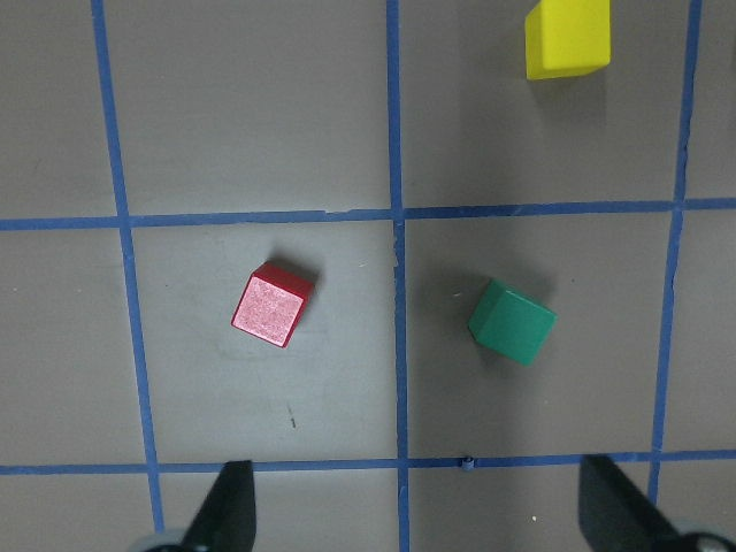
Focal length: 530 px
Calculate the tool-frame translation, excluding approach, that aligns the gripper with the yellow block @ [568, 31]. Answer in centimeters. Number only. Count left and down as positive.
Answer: -12.9, -21.0
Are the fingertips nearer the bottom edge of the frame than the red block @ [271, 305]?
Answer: yes
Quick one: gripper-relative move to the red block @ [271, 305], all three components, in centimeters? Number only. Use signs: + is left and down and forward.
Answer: 9.4, -0.5, 26.9
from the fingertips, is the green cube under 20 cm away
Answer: no
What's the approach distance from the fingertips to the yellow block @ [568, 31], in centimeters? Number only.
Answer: 25.3
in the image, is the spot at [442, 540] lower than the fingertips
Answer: yes
